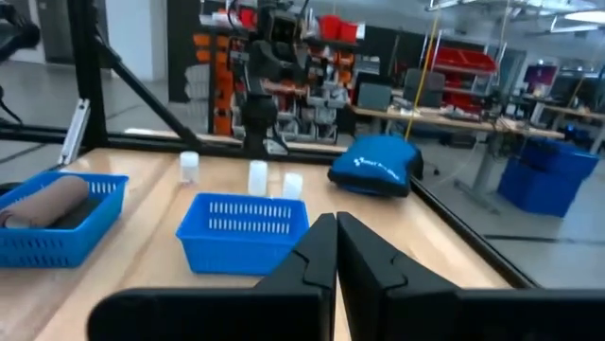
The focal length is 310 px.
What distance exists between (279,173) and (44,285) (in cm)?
44.2

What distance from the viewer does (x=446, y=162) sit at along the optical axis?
361.4 cm

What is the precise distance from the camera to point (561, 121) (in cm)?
321.0

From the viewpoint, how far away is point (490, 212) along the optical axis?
2545 millimetres

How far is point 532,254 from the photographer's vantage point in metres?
2.01

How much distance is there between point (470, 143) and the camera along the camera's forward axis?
3800 mm

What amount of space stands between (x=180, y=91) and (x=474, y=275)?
3.59 m

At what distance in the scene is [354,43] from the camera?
2.18 meters

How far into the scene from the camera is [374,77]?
2.20 metres

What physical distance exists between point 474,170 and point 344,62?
218.2 centimetres

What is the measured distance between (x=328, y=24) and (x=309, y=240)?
229.6 centimetres

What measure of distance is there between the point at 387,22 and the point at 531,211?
2568mm

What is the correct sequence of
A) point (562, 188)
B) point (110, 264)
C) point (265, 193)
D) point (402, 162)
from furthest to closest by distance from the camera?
point (562, 188)
point (402, 162)
point (265, 193)
point (110, 264)

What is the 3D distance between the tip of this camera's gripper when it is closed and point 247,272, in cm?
28.2

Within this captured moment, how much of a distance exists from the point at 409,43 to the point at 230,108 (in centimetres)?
231.1

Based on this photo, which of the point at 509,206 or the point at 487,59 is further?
the point at 487,59

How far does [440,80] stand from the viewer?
3185 millimetres

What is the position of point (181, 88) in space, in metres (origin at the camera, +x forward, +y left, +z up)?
(3.451, 1.368, 0.943)

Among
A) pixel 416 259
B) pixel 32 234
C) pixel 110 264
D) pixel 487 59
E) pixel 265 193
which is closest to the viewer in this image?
pixel 32 234

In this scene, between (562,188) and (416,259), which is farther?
(562,188)

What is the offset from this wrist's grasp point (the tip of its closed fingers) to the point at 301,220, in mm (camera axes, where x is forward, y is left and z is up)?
(309, 13, -46)

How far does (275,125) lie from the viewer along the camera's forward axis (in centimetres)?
81.3

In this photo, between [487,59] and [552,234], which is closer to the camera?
[552,234]

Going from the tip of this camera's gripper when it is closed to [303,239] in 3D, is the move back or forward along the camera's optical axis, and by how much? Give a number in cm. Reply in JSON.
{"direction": "back", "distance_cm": 2.6}

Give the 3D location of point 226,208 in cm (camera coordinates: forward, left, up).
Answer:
(43.4, 10.7, -5.1)

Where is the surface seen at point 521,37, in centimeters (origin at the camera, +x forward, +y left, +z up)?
(372.5, -267.0, 164.8)

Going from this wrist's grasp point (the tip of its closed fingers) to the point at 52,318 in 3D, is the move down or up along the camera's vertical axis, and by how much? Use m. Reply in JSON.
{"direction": "down", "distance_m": 0.116}
